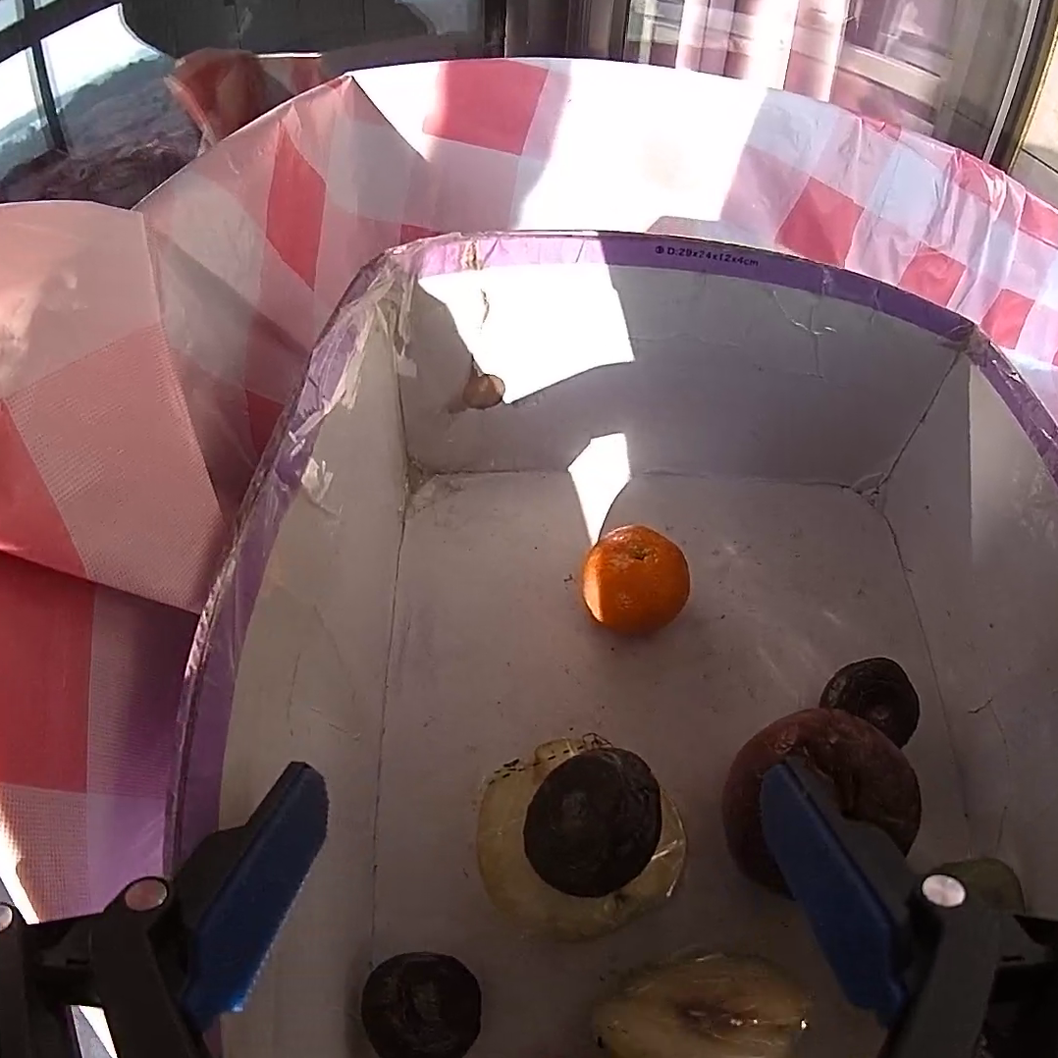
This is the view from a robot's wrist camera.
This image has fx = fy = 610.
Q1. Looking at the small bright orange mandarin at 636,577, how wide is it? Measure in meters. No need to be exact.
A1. 0.04

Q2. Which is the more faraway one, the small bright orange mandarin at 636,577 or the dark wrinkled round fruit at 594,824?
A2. small bright orange mandarin

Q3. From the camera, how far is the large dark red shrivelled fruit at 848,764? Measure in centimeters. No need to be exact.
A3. 16

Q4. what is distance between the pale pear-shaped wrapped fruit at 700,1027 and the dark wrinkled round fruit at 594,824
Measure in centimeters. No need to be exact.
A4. 7

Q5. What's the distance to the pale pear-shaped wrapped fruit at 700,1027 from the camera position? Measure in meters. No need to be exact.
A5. 0.13

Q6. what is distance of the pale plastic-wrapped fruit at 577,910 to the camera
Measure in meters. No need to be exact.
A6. 0.16

